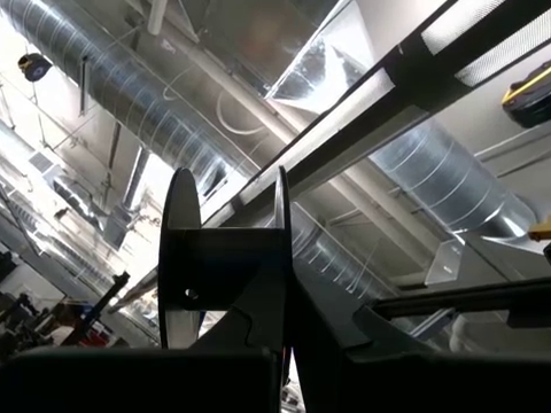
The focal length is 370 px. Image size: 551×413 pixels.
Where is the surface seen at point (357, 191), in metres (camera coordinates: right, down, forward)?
(0.535, -0.103, 2.501)

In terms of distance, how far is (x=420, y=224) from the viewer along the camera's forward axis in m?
2.449

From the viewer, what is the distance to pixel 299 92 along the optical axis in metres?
1.693

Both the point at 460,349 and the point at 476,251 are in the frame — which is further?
the point at 460,349

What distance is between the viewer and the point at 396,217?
244.0 centimetres

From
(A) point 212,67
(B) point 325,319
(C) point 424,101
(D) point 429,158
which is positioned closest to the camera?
(B) point 325,319

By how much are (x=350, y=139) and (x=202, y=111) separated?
1702 mm

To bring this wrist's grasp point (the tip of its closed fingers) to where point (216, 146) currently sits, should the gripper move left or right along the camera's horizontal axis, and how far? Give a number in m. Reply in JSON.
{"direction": "left", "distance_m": 0.430}

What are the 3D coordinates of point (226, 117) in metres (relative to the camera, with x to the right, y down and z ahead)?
(-0.354, -0.640, 2.658)

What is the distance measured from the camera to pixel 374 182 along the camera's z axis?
2.404 meters

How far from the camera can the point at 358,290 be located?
2.927 meters

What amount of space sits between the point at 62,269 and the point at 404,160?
17.087 feet

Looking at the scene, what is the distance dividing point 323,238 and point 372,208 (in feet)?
1.662

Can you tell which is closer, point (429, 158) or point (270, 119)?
point (429, 158)

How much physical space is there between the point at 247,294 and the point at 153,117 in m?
2.767

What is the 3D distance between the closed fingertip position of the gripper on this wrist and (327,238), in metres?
2.829

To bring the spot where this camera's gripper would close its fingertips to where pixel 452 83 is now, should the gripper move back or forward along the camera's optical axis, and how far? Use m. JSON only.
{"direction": "forward", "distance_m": 0.864}

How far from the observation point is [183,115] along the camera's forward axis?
2644mm

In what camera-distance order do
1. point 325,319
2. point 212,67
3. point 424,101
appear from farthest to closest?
point 212,67, point 424,101, point 325,319

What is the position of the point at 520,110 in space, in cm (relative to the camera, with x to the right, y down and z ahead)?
(92.0, -36.2, 146.9)

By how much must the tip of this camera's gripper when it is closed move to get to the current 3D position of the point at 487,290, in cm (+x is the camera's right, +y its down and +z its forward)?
(33.1, 11.3, 49.8)

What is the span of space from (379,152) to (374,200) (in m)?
0.875

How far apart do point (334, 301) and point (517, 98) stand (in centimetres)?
172.9

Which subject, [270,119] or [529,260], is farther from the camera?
[270,119]

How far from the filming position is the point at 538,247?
5.044ft

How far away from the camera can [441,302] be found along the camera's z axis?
2.234 ft

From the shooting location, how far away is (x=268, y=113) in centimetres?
241.2
